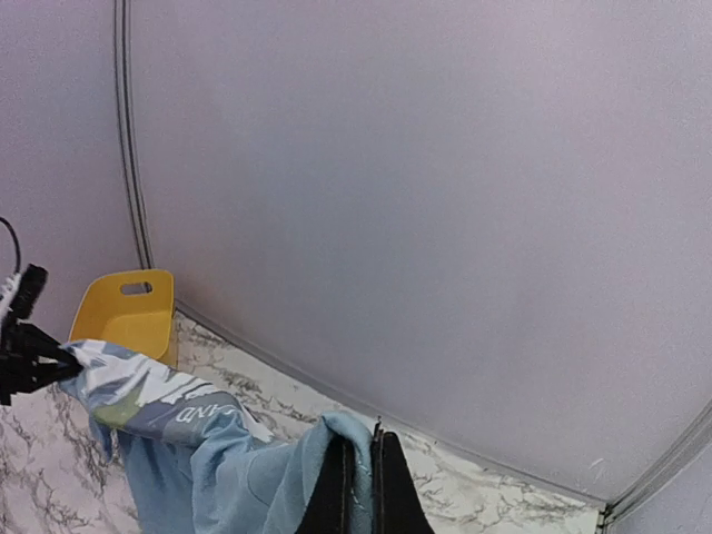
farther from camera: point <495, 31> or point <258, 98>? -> point <258, 98>
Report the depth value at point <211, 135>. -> approx. 62.5 cm
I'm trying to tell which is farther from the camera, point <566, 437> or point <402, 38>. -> point <566, 437>
